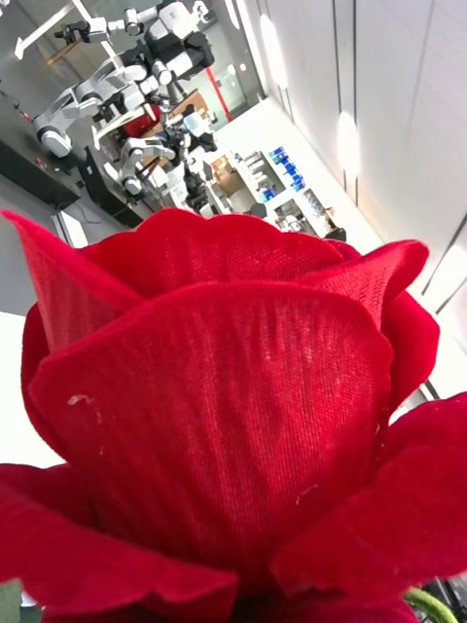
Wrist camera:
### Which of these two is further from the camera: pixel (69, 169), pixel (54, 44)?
pixel (54, 44)

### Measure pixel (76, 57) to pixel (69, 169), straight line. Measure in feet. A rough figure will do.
12

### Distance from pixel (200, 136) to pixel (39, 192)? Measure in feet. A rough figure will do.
5

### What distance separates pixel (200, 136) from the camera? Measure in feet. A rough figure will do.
11

